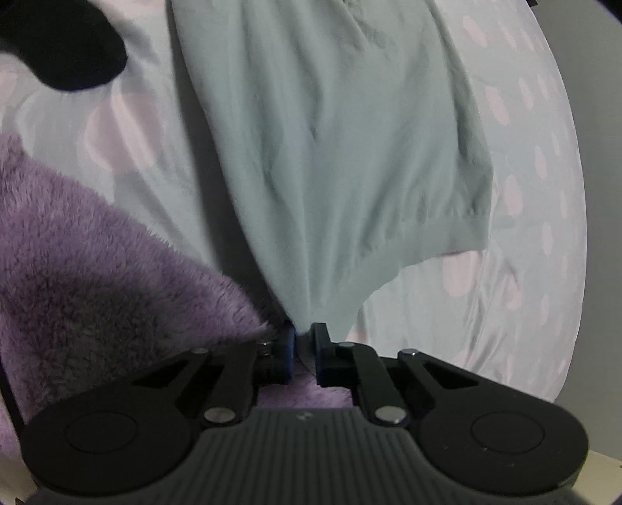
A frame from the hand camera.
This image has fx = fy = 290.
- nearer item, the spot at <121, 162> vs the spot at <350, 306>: The spot at <121, 162>
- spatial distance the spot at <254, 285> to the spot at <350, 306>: 0.09 metres
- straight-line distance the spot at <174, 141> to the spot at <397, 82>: 0.21 metres
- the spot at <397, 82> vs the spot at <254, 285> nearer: The spot at <254, 285>
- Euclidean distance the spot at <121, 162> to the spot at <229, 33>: 0.12 metres
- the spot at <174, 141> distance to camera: 0.17 metres
